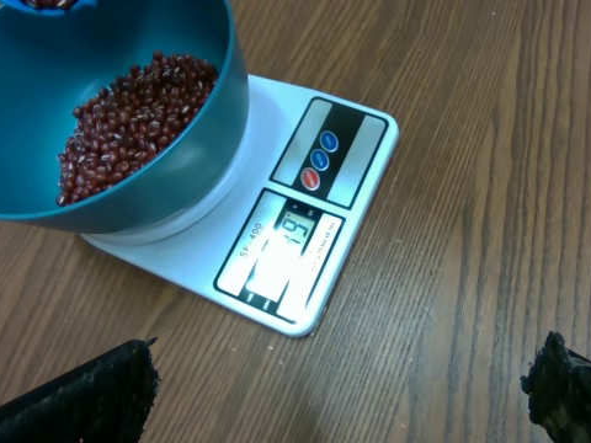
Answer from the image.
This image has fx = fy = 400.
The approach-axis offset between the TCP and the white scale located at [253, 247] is 0.135 m.
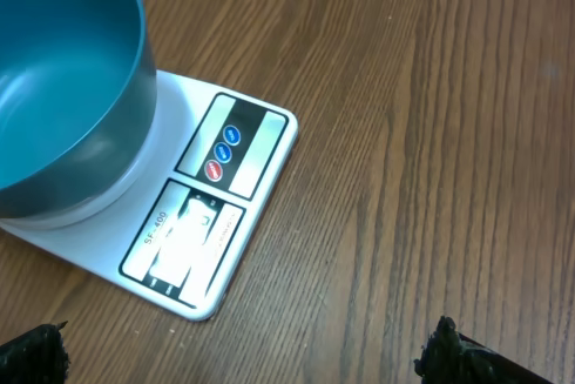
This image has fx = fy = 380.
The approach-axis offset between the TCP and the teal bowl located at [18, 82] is 0.215 m.
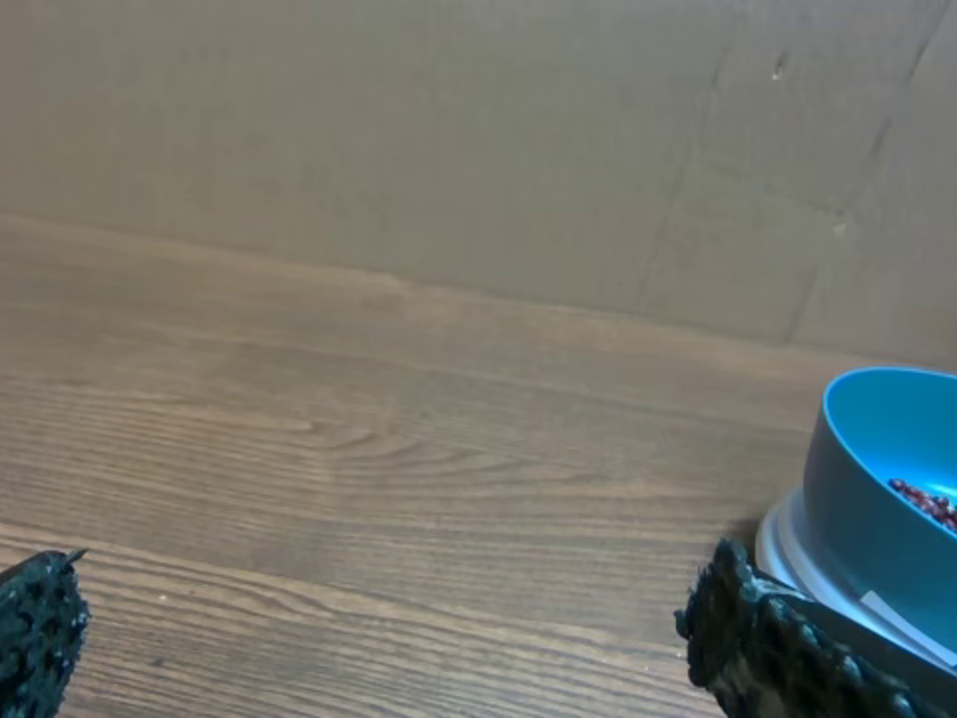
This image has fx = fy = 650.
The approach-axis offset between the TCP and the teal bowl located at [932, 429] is 0.220 m.
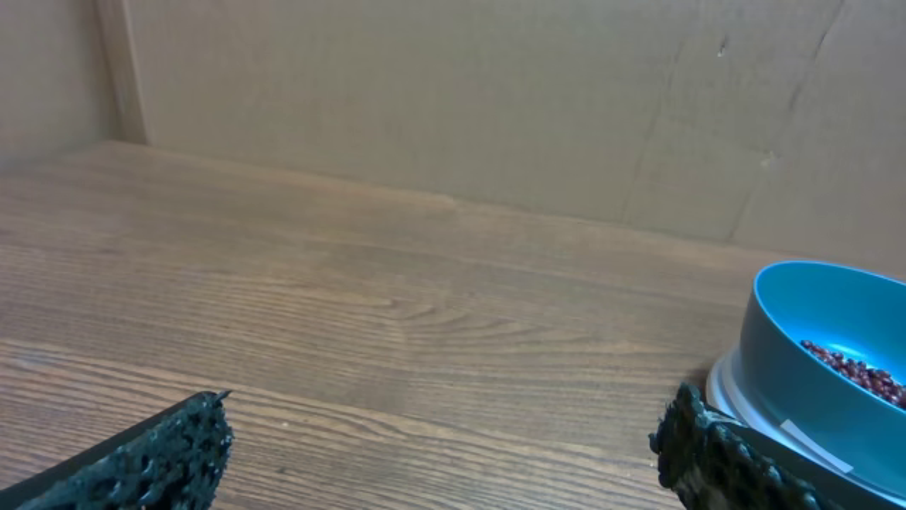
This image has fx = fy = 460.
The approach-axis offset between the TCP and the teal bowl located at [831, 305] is 0.220 m.
